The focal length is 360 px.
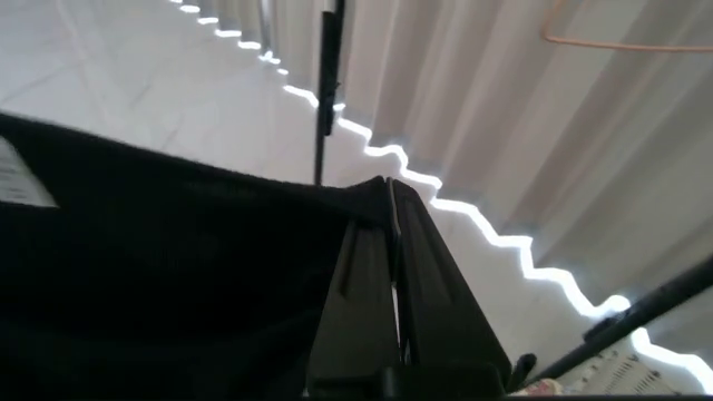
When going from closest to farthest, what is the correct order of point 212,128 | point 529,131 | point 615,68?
point 615,68, point 529,131, point 212,128

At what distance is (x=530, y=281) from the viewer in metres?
1.208

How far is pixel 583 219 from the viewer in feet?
3.665

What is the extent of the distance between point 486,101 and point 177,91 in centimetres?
136.2

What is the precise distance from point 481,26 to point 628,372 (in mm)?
953

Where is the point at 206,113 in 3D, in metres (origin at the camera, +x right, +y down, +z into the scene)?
(-0.664, -0.379, 1.606)

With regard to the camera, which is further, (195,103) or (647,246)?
(195,103)

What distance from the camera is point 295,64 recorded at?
5.737ft

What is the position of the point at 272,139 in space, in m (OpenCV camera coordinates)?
(-0.352, -0.247, 1.535)

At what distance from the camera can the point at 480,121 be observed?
4.067 ft

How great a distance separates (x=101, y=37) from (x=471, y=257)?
2.123m

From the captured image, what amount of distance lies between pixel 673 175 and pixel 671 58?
28.1cm

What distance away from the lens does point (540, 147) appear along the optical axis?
1.131 metres

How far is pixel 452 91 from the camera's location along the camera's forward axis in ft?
4.166

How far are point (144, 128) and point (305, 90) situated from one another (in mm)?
734

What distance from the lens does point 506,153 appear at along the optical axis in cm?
124.1

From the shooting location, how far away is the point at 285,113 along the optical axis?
1.654 m

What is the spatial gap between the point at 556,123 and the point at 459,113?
1.110 feet

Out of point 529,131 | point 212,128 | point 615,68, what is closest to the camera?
point 615,68

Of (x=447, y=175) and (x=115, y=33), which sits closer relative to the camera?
(x=447, y=175)

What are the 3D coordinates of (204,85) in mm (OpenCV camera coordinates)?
(-726, -541, 1727)

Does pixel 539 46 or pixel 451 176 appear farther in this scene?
pixel 451 176

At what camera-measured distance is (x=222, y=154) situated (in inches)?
57.36
